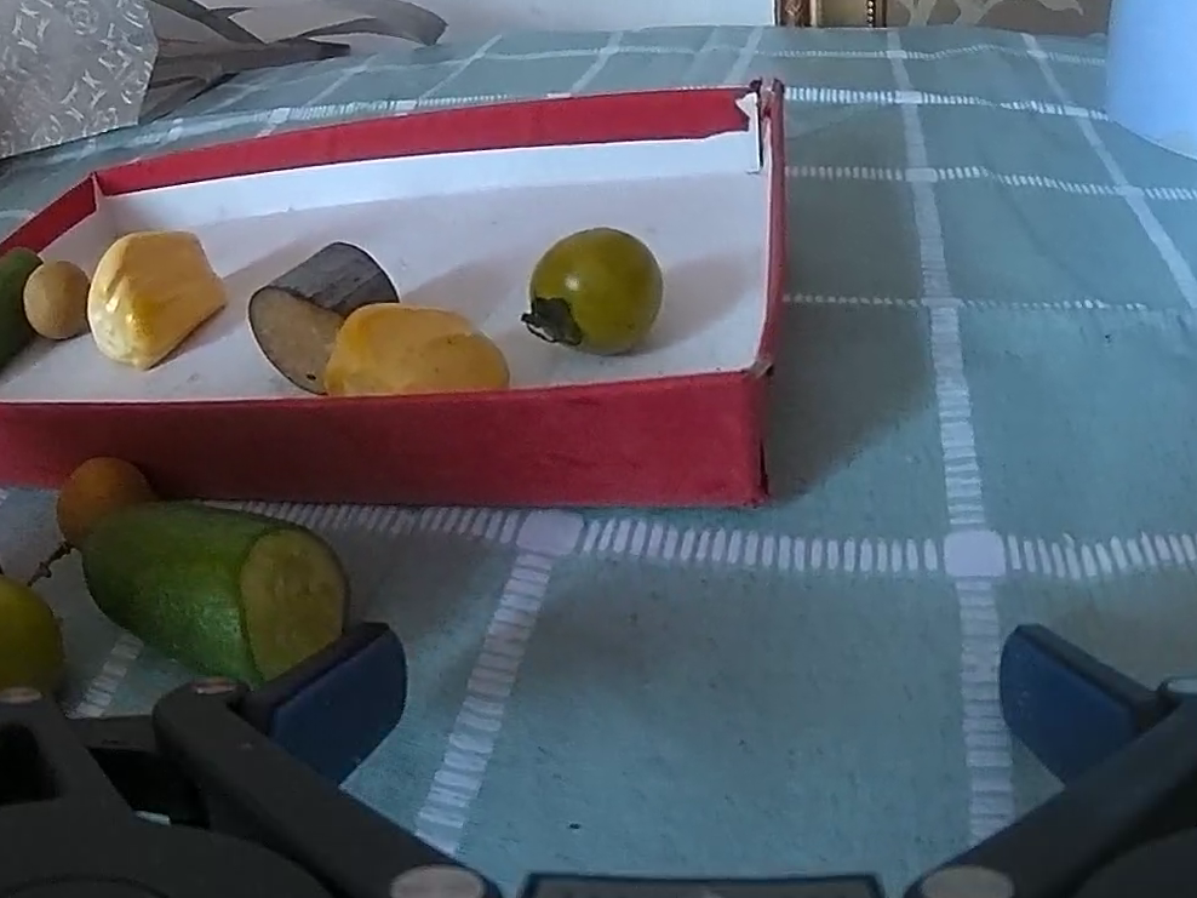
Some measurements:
Input: Before the grasp: does the green tomato near (597, 280) fit within a 2in grip aperture? Return JSON.
Output: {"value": true}
Input: how far the red box near (457, 199) from the green tomato near (597, 280)
(Unit: inches) A rough figure will do. Return JSON.
Output: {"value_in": 6}
Input: Which has the lower depth value, the red box near (457, 199) or the green tomato near (597, 280)? Return JSON.
Output: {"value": "green tomato"}
